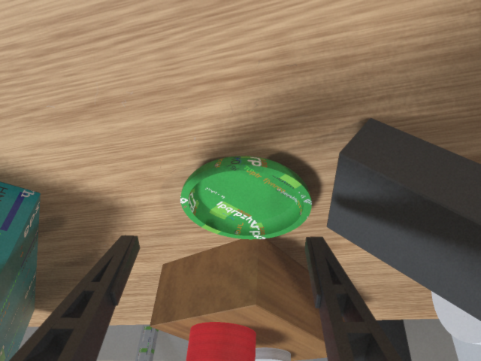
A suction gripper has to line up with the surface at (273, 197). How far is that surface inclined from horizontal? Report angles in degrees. 0
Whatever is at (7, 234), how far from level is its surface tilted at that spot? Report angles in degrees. 90
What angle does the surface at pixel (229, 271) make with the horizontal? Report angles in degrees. 90
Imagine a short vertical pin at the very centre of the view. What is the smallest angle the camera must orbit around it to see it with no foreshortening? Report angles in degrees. 38
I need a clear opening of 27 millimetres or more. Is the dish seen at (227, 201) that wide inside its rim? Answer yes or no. Yes.
